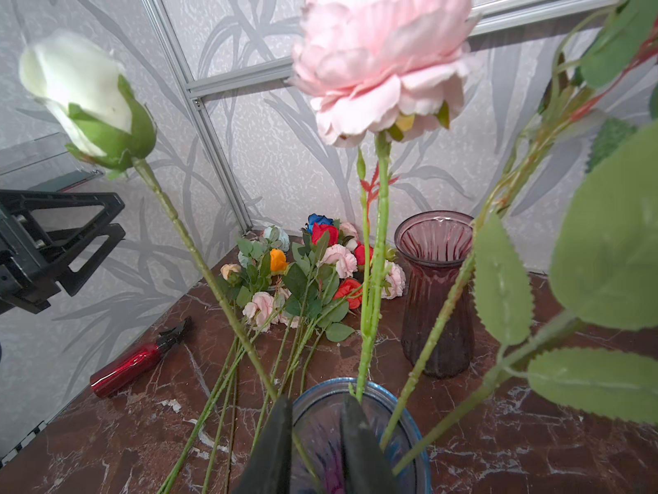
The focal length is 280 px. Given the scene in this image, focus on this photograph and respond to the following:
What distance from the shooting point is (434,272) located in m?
0.311

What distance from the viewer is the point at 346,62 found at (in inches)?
3.95

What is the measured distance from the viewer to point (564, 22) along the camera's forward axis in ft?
1.217

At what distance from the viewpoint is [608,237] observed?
88 mm

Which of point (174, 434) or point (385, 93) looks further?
point (174, 434)

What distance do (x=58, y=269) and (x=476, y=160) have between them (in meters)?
0.583

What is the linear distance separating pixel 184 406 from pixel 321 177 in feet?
1.736

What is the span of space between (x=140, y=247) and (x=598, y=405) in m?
0.810

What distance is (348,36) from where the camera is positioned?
0.321ft

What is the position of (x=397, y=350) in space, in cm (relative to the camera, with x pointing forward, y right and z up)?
(46.7, 11.2, -16.1)

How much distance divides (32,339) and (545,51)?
98.7 centimetres

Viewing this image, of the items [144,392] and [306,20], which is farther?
[144,392]

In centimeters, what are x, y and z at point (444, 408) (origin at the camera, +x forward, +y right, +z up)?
(38.8, 15.6, -20.7)

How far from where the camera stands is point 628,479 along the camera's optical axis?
0.309 meters

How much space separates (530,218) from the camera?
0.519 meters

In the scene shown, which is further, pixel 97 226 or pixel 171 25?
pixel 171 25

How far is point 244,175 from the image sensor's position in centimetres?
82.3

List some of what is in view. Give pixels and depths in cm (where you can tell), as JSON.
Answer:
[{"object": "white rose", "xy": [77, 85]}, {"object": "red spray bottle", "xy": [133, 363], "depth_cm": 51.0}]
